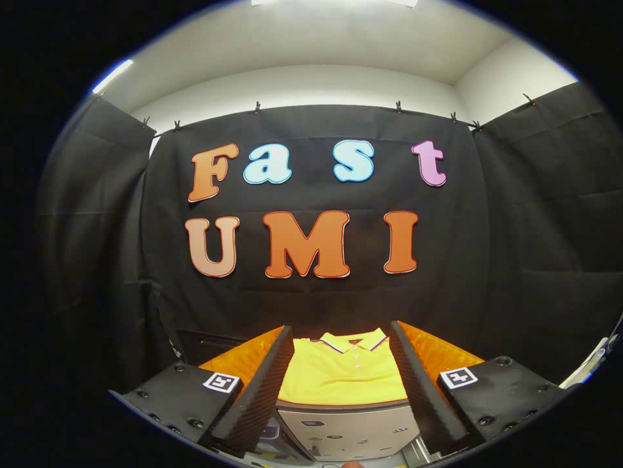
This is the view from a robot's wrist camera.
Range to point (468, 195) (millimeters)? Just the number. 943
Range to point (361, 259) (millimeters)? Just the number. 902
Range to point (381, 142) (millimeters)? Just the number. 975
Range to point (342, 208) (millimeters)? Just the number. 924
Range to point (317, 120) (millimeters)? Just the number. 991
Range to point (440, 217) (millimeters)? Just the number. 919
